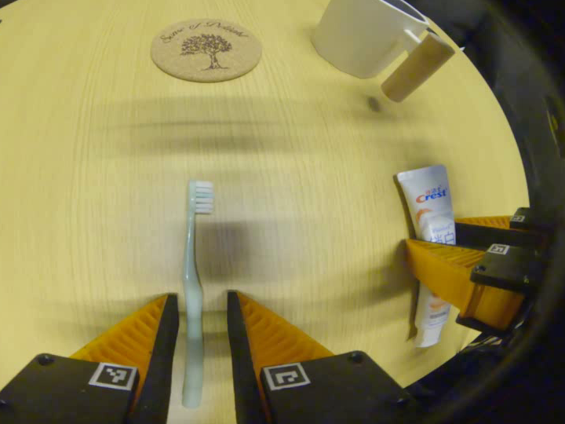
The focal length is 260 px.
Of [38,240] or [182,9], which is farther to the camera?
[182,9]

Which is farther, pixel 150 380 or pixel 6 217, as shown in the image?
pixel 6 217

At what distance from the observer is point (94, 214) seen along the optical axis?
0.13 m

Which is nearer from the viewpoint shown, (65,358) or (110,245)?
(65,358)

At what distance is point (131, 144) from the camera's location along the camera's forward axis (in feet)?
0.46

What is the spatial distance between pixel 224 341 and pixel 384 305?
0.14m

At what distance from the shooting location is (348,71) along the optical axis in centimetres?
20.0

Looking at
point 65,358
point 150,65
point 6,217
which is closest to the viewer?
point 65,358

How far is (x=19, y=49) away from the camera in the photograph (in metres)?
0.10

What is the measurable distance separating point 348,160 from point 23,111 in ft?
0.92

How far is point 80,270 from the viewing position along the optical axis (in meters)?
0.12

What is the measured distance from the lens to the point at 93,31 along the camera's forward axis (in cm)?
13.4

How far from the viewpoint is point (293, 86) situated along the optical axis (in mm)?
184

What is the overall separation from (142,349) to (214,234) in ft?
0.30

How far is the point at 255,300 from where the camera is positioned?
157 mm

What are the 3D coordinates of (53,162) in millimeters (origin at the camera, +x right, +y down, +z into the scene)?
(-158, -40, 118)

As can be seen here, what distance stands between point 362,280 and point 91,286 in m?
0.20

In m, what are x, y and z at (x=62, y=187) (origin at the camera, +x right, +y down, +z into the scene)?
(-0.146, -0.018, 0.120)

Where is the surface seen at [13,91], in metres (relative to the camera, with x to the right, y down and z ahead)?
(-0.237, -0.133, 0.102)

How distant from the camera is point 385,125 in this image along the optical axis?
211mm

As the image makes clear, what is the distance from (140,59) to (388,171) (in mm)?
235

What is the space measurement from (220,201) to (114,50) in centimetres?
18.4

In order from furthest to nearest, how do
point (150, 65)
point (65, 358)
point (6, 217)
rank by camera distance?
point (150, 65)
point (6, 217)
point (65, 358)
